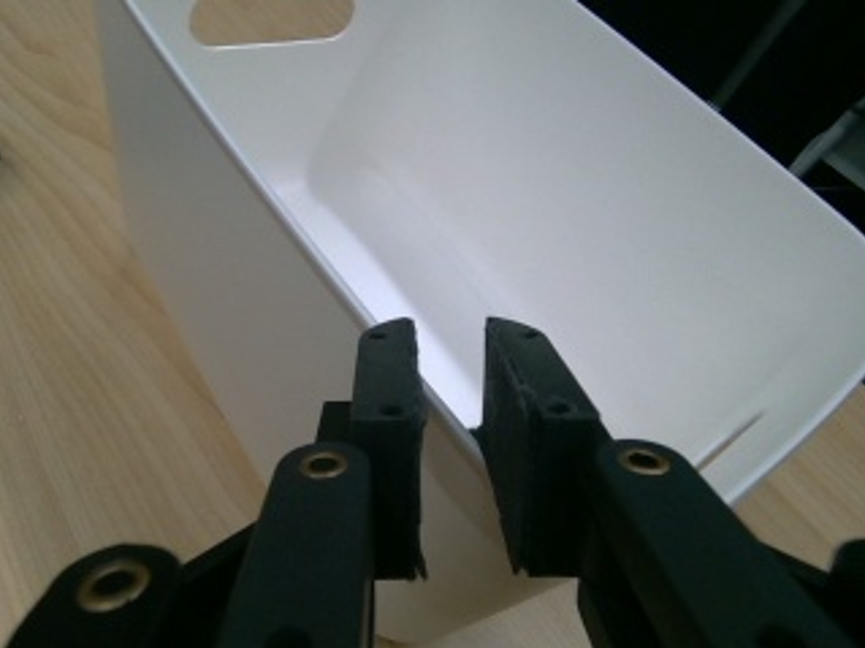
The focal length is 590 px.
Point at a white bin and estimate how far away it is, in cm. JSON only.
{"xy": [446, 169], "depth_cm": 33.2}
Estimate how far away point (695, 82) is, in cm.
201.4
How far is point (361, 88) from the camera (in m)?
0.323
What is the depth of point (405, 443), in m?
0.074
